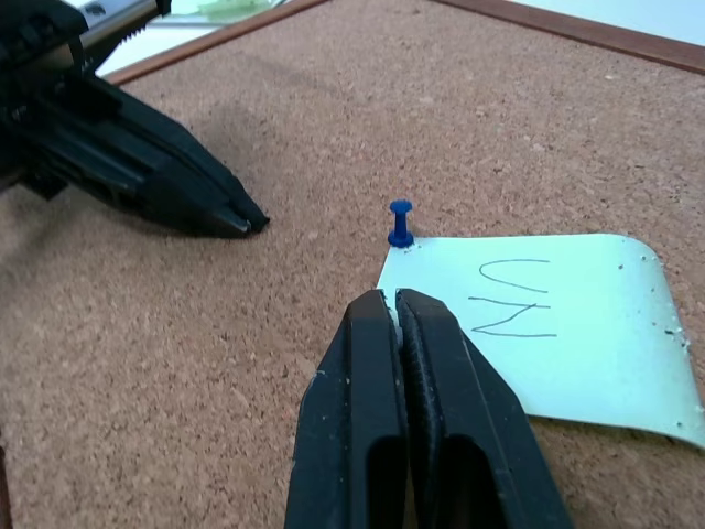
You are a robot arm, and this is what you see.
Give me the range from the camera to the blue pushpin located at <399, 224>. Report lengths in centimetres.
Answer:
12.6
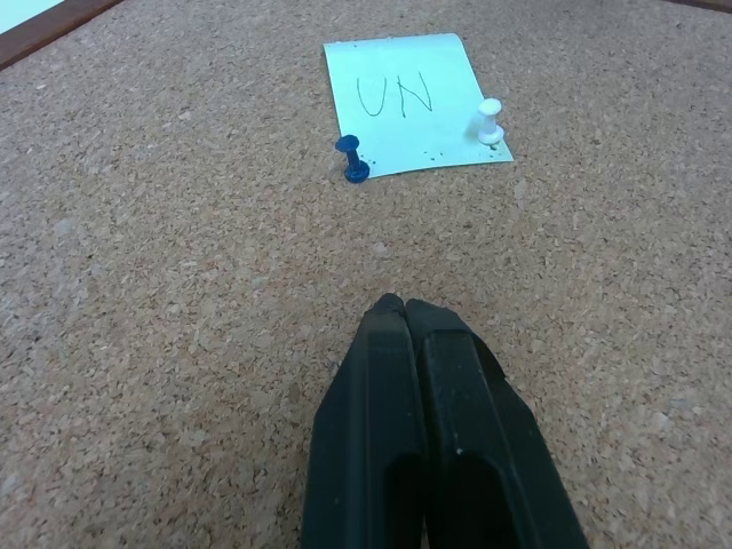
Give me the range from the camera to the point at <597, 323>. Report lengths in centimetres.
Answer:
10.7
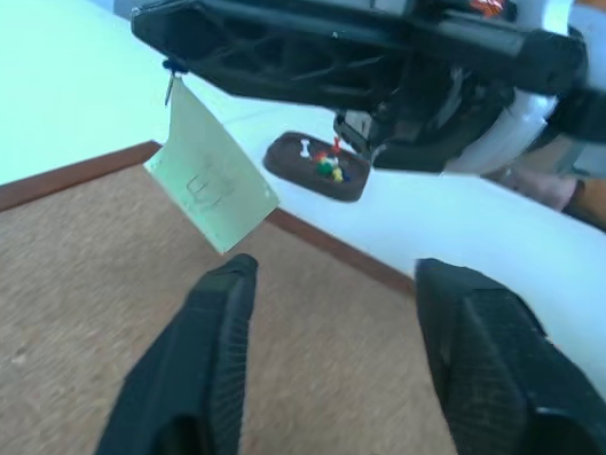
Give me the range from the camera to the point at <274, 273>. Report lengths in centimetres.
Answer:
24.5
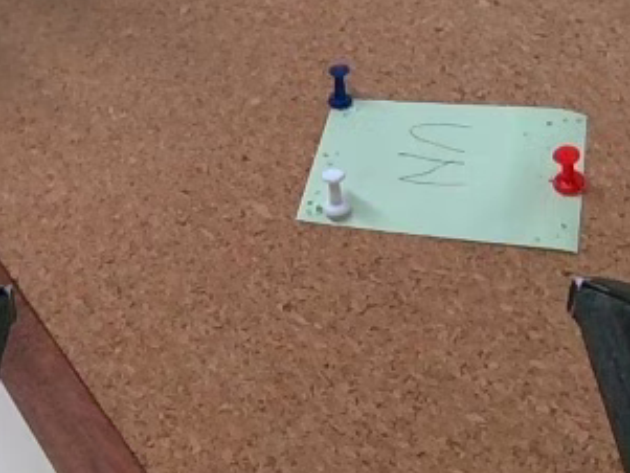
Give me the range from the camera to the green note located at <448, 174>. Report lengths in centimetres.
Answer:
24.1
